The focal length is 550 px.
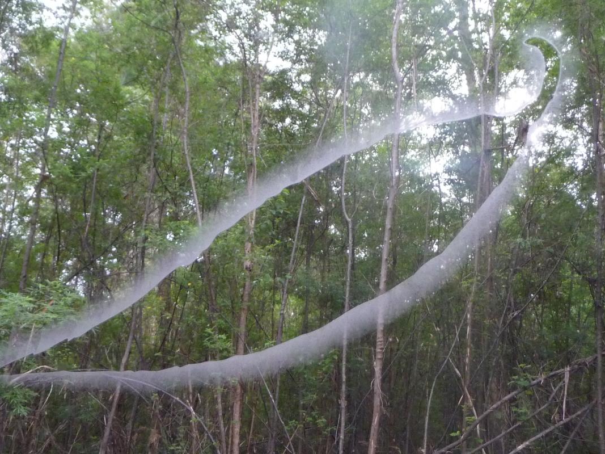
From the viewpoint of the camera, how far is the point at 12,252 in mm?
7794

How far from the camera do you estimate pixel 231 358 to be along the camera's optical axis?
506 centimetres

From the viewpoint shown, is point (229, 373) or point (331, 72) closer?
point (229, 373)

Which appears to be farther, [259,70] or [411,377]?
[411,377]

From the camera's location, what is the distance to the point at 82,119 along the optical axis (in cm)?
630

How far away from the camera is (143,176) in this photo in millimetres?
7056

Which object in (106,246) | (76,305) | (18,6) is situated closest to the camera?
(76,305)

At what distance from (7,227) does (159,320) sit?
8.84 ft

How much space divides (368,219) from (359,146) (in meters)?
2.24

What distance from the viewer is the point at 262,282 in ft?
19.6

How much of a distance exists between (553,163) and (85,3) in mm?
5916

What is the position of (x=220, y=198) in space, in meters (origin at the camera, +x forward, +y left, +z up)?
(6.56, 0.98, 0.34)

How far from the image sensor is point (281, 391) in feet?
24.9

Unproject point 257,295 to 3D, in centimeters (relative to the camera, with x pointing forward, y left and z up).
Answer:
(760, 63, -95)

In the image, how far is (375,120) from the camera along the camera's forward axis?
698 cm

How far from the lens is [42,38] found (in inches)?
244

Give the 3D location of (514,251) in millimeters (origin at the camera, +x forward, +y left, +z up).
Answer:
(6220, -2382, -277)

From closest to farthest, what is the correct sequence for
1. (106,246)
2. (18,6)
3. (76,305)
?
1. (76,305)
2. (18,6)
3. (106,246)

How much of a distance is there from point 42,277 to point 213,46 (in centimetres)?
371

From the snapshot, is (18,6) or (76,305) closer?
(76,305)

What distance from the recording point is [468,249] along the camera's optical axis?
5361mm

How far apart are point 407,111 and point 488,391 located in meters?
3.17

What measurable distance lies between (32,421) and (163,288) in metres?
2.19
